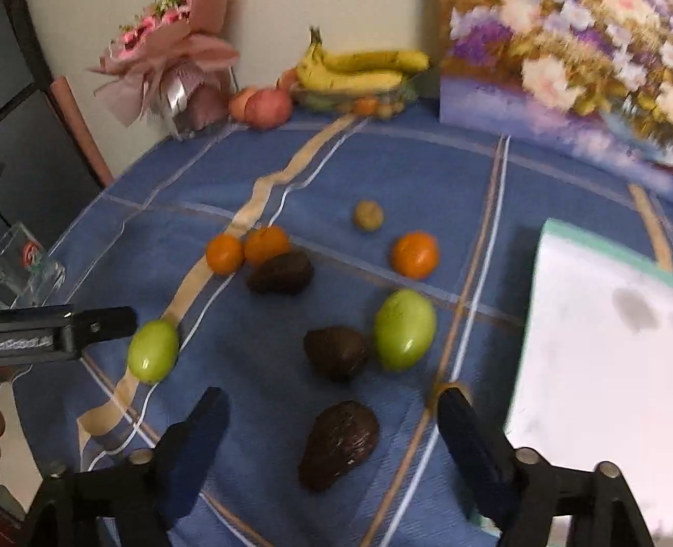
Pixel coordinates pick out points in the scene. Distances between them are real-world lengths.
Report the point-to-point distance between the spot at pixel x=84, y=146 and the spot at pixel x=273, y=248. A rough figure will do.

The segment joining the spot at pixel x=84, y=146 and the spot at pixel x=273, y=248 has a length of 59 inches.

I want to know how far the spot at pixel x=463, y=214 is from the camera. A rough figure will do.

Measured from the camera, the spot at pixel x=463, y=214 is 11 inches away.

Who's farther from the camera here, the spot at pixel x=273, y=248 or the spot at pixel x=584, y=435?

Of the spot at pixel x=273, y=248 and the spot at pixel x=584, y=435, the one with the larger depth is the spot at pixel x=273, y=248.

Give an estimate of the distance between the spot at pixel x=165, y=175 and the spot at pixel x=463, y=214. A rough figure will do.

In the real scene, the spot at pixel x=165, y=175 and the spot at pixel x=463, y=214 are separated by 17 inches, point to point.

